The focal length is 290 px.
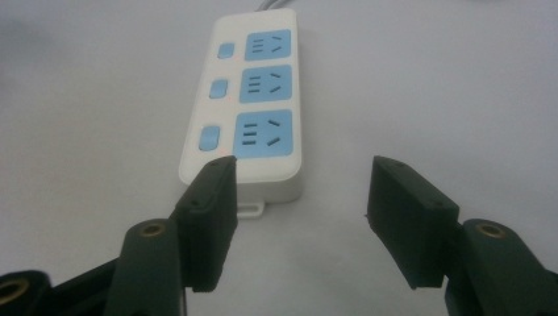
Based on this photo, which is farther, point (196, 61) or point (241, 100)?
point (196, 61)

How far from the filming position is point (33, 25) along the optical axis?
1.110ft

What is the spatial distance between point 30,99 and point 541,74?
42.2 cm

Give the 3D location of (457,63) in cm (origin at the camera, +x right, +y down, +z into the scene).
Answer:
(13.9, -7.3, 22.0)

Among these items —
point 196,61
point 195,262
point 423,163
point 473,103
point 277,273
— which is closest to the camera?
point 195,262

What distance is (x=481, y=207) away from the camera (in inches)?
6.25

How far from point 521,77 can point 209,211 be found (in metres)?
0.25

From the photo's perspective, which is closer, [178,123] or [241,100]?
[241,100]

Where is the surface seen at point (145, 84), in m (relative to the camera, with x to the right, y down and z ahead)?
(-0.119, -0.065, 0.254)

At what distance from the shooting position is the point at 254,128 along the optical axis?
0.17 meters

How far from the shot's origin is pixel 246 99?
0.19 metres

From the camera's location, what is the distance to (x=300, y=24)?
27.4cm

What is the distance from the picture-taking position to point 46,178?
210mm

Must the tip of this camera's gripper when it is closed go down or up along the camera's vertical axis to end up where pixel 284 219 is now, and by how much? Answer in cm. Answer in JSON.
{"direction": "down", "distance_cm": 3.0}

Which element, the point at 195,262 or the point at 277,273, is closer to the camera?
the point at 195,262

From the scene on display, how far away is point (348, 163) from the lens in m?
0.18

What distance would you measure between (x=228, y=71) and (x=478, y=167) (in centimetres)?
17.4

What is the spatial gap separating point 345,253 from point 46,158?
0.761ft

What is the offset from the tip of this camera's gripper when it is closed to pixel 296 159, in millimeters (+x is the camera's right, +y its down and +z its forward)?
(1, -5, 43)

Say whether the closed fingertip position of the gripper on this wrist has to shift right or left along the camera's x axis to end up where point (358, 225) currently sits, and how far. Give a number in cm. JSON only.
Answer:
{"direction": "right", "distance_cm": 3.6}

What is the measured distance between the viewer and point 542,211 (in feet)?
0.50

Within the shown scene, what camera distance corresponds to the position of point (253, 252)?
6.34 inches

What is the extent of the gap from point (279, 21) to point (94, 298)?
0.22m

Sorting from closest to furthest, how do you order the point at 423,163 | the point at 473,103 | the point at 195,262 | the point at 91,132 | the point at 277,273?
the point at 195,262
the point at 277,273
the point at 423,163
the point at 473,103
the point at 91,132

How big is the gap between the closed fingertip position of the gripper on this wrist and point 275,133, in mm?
59

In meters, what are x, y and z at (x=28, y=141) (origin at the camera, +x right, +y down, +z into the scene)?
(-0.206, -0.013, 0.233)

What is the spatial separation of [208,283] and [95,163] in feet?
0.60
